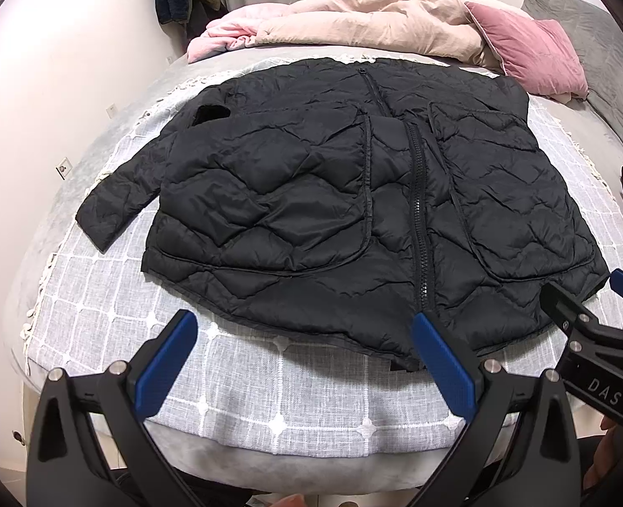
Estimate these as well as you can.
Between the grey-white checked blanket at column 272, row 394 and pixel column 490, row 161, what's closest to the camera?
grey-white checked blanket at column 272, row 394
Taking 6 in as the threshold, is the black quilted jacket at column 355, row 212 beyond it from the camera? Return a boolean.
true
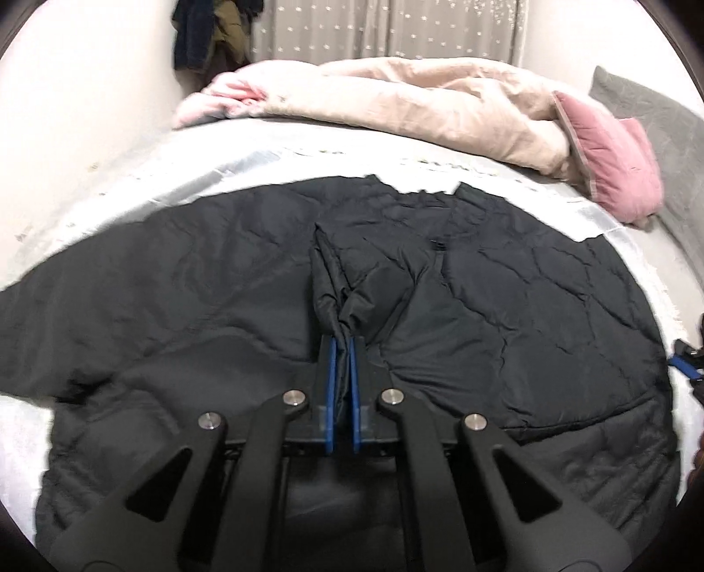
Between the large black quilted jacket at column 505, row 308 and the beige duvet at column 418, row 105, what's closest to the camera?
large black quilted jacket
Taking 10 in as the threshold, is pixel column 197, row 244 beyond it from the camera? Return a boolean.
false
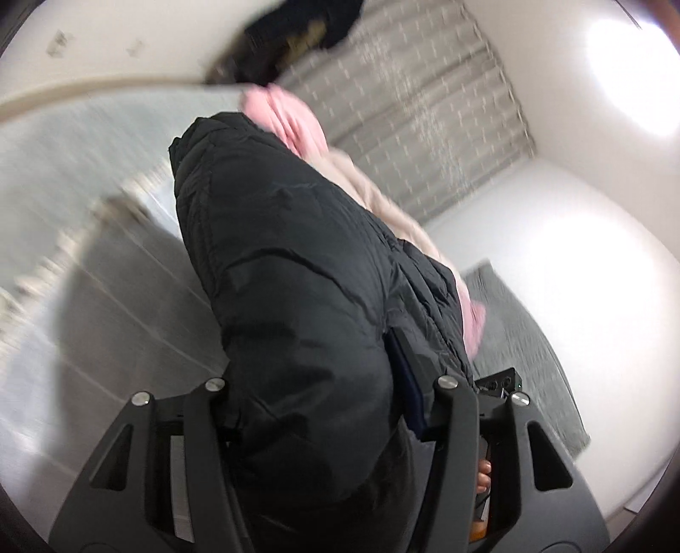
Between the bed at column 106, row 297 and the curtain at column 425, row 111, what's closest to the camera?
bed
Taking 81 in as the threshold, is the pink coat at column 296, row 123 beyond it from the camera? Return a boolean.
false
